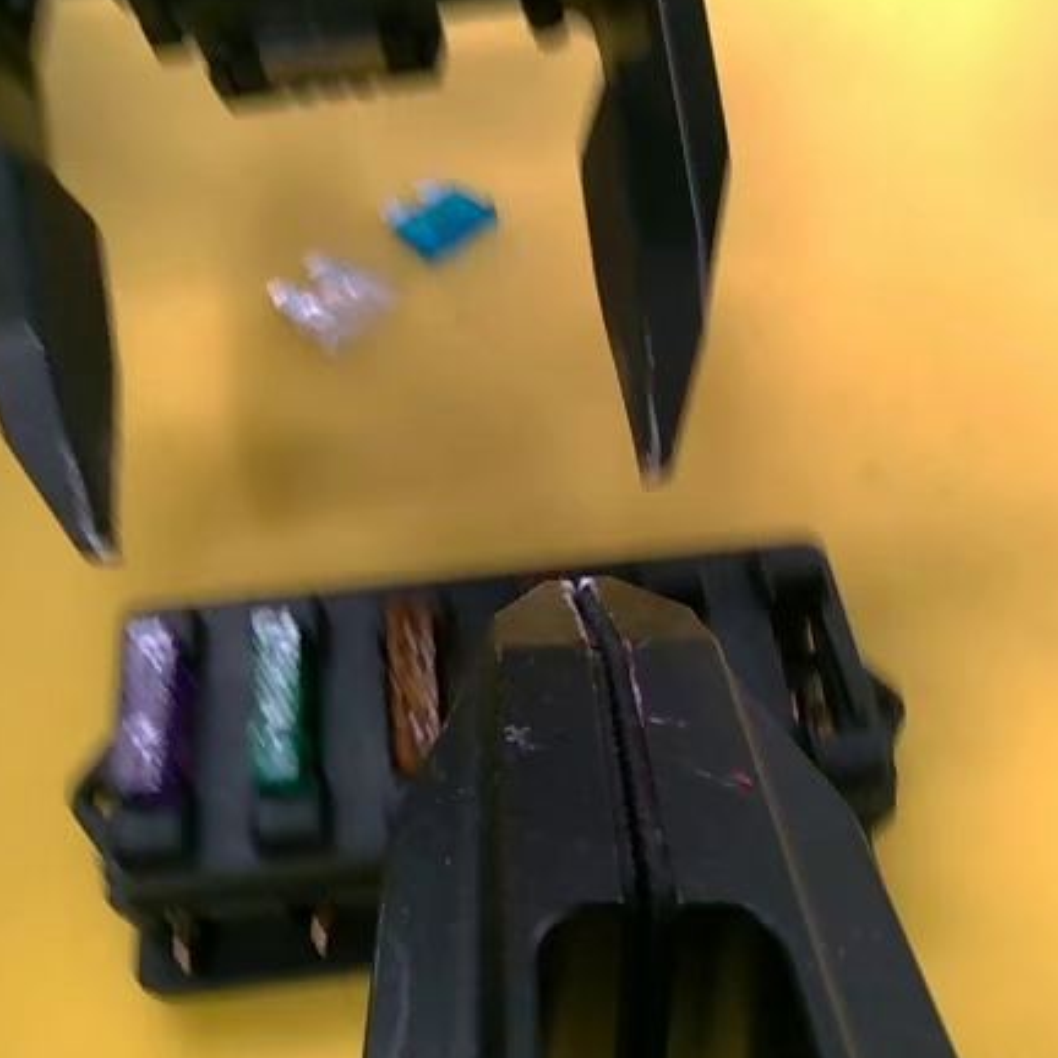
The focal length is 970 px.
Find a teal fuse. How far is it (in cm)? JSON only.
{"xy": [285, 689], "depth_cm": 11.7}
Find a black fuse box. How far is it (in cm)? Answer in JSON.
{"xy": [231, 909], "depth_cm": 11.4}
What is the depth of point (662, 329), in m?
0.122
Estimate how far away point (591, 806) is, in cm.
6.2
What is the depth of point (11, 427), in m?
0.118
